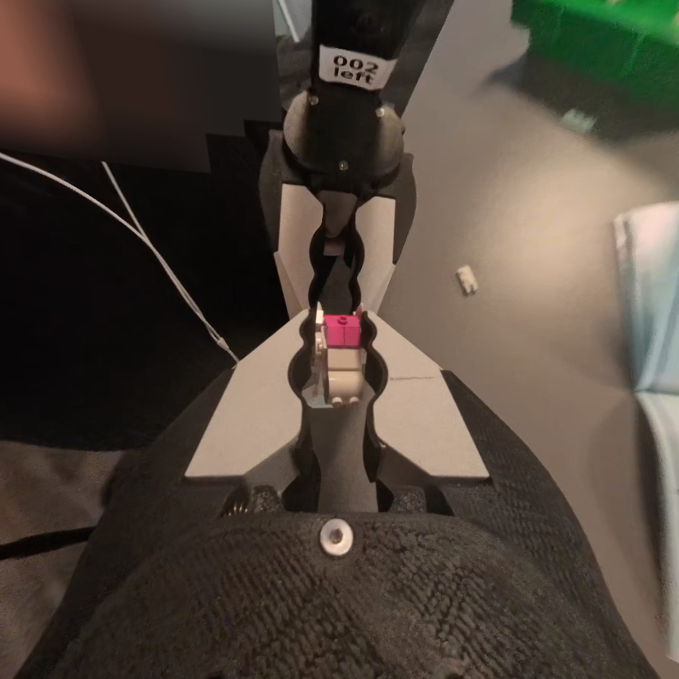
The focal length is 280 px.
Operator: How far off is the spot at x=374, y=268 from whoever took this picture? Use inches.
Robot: Roughly 6.7 in.
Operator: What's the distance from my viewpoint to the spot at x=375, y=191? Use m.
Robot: Roughly 0.178 m.
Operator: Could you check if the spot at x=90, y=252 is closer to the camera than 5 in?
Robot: Nope.
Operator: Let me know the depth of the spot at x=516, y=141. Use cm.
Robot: Roughly 25.8 cm.
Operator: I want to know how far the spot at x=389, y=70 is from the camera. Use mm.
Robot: Roughly 149 mm.
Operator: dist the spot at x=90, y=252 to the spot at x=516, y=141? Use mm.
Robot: Roughly 346 mm.
